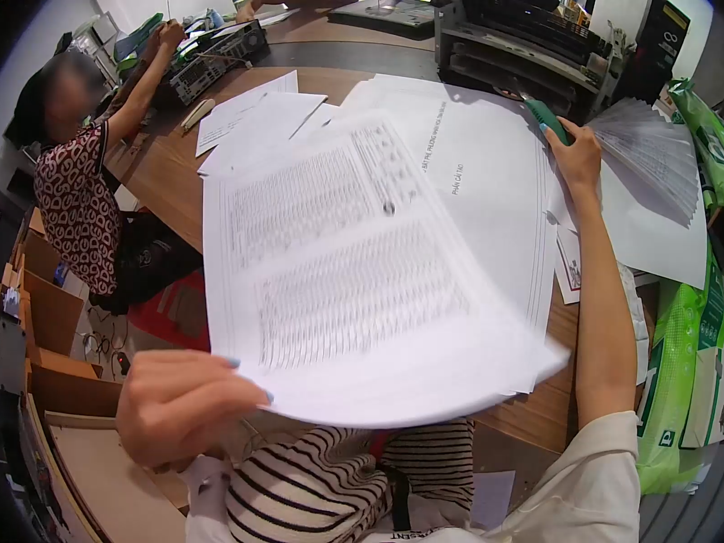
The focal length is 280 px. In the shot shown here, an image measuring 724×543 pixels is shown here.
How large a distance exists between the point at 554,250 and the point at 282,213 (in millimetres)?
321

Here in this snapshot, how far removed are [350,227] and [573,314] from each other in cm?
26.1

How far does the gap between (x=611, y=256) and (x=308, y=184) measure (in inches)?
14.32

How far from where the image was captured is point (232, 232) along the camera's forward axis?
0.34 metres

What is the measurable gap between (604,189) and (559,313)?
201 millimetres

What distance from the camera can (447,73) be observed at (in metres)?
0.39

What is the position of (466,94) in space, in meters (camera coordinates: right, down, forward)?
(0.166, -0.291, 0.367)

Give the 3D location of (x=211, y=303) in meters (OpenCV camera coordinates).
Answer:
(-0.183, 0.038, 0.303)

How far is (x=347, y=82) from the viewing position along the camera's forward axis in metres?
0.41

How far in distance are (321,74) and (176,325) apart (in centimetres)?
112.1

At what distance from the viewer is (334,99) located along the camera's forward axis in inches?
15.77

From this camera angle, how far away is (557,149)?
263 millimetres

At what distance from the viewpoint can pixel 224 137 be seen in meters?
0.42

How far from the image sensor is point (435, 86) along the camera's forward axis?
381 millimetres

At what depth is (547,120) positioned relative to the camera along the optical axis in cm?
28.4

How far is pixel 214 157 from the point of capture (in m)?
0.40

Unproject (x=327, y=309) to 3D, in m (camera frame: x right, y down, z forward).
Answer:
(-0.033, 0.036, 0.260)
